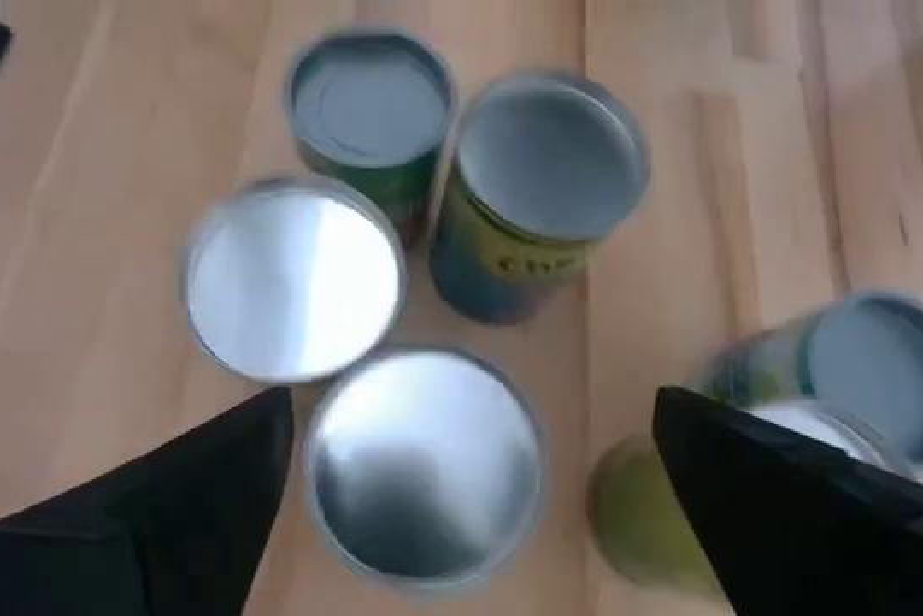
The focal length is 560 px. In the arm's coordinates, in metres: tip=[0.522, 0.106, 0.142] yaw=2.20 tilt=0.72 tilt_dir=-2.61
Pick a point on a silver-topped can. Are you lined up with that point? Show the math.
Silver-topped can: pixel (426, 454)
Where the gripper would land if lowered vertically: (455, 438)
Offset right in the picture ≈ -0.009 m
Offset up in the picture ≈ -0.005 m
Picture right, in the arm's axes = (cos(yaw), sin(yaw)) = (cos(2.20), sin(2.20)) = (-0.589, 0.808)
Picture up, in the arm's axes = (-sin(yaw), cos(yaw)) = (-0.808, -0.589)
Move = offset right × picture right + offset up × picture up = -0.009 × (-0.589, 0.808) + (-0.005) × (-0.808, -0.589) = (0.009, -0.004) m
New position = tip + move = (0.522, 0.106) + (0.009, -0.004) = (0.531, 0.102) m
Length of the move = √(0.009² + (-0.004)²) = 0.010 m
Lined up (within 0.02 m)? 0.010 < 0.02, so yes
